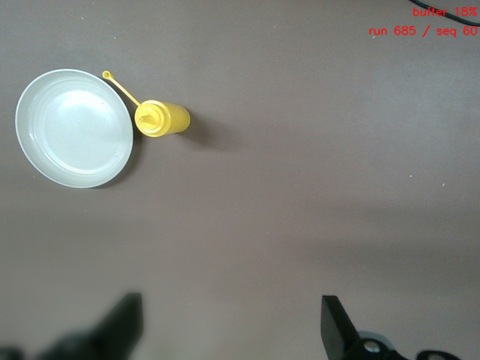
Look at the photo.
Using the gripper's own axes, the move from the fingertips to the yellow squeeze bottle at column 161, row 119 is 4.2 in to the left, 4.9 in up and 9.7 in forward.
